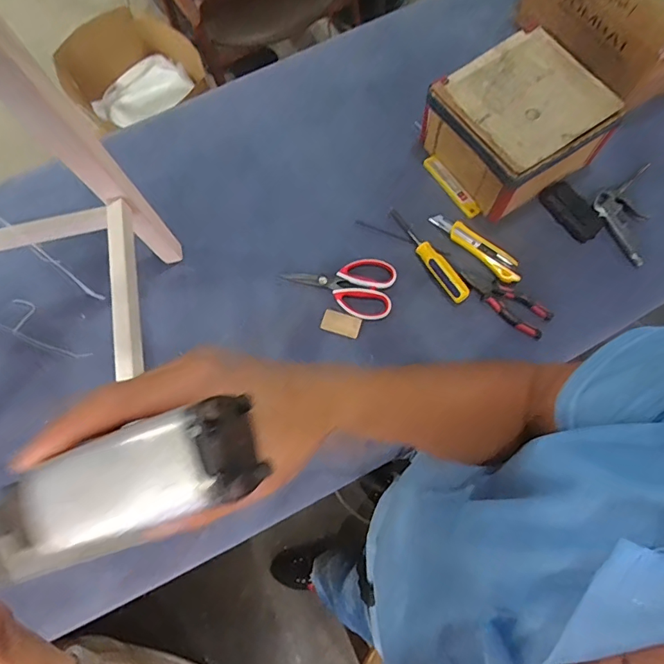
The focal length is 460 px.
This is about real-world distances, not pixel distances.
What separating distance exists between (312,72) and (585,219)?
0.58m

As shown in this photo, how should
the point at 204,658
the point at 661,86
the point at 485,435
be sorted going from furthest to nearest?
1. the point at 204,658
2. the point at 661,86
3. the point at 485,435

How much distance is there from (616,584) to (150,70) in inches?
67.15

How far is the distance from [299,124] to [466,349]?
51.4 cm

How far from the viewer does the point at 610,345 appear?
311 millimetres

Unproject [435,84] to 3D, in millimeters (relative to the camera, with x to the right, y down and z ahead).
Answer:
(168, -402, 746)

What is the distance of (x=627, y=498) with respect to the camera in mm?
214

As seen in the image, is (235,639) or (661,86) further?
(235,639)

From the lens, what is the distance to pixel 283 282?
2.563 feet

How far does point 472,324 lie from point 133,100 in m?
1.36

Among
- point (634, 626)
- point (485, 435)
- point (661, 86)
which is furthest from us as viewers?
point (661, 86)

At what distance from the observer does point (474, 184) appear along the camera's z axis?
0.78 m

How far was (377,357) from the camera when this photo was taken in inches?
28.79

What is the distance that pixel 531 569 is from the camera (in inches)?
9.97

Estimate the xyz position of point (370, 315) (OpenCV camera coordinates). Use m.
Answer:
(0.063, -0.027, 0.747)

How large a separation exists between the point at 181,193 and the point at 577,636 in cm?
87.0

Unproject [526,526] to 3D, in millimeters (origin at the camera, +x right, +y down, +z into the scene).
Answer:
(111, 111, 263)

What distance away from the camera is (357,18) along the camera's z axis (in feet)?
5.34

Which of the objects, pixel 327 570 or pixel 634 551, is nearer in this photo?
pixel 634 551

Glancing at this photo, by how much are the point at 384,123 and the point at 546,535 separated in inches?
31.99

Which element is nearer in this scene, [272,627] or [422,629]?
[422,629]

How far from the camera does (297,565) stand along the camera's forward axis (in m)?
1.28

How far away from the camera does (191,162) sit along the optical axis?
2.848 ft
